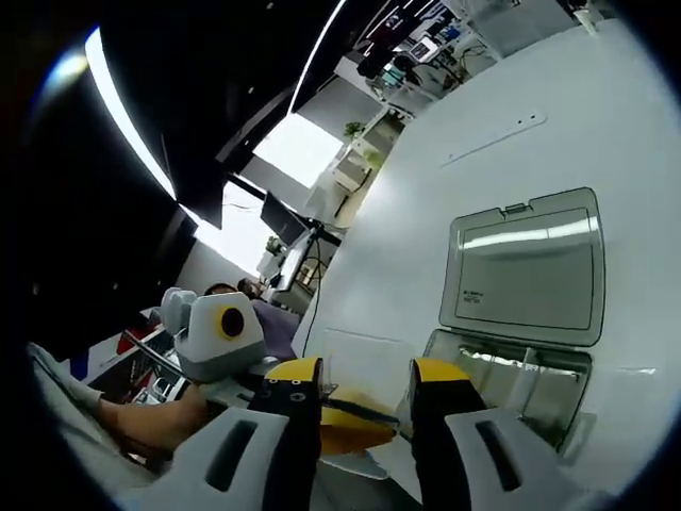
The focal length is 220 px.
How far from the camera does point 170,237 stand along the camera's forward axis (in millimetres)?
2856

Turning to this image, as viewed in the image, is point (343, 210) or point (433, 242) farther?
point (343, 210)

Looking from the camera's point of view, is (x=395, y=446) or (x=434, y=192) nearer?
(x=395, y=446)

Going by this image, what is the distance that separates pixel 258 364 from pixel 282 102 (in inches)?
209.46

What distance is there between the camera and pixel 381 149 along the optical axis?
11.169ft

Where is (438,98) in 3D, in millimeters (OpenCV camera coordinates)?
(656, -1332, 1412)

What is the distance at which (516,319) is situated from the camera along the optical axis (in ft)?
0.493

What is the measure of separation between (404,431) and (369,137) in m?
3.864

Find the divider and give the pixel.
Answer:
(367, 357)

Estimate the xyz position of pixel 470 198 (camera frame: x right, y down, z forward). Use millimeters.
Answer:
(190, -105, 339)

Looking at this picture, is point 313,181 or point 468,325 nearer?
point 468,325

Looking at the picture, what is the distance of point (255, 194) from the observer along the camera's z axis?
0.920 meters

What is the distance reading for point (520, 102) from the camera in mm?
305

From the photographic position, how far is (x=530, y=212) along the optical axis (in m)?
0.152

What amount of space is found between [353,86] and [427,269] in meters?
6.070

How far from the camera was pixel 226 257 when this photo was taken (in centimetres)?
356.3

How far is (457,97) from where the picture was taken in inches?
25.76

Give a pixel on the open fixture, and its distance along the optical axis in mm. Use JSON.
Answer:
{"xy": [505, 389], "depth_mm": 148}

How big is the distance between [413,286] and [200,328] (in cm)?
31.1
